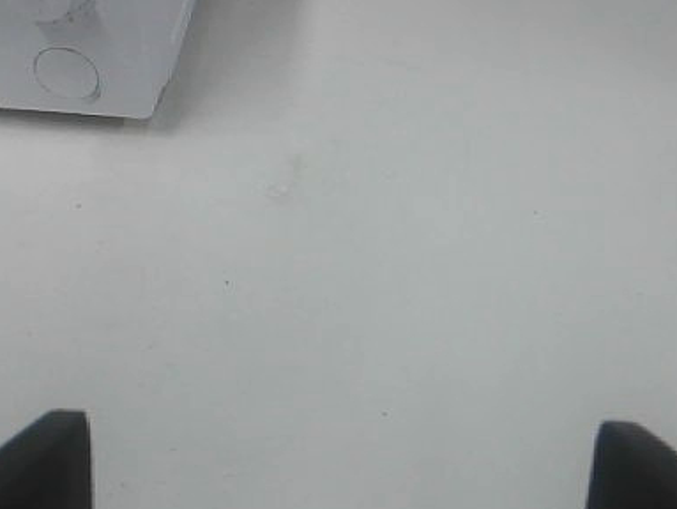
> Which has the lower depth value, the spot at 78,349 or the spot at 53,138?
spot at 78,349
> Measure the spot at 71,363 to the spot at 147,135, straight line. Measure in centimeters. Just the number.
16.7
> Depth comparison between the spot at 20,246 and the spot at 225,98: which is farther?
spot at 225,98
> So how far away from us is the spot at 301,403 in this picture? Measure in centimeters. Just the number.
41.4
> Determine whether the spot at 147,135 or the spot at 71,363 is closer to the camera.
spot at 71,363
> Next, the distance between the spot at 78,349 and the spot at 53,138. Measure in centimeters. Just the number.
15.9
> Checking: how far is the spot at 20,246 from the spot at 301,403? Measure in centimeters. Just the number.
17.9
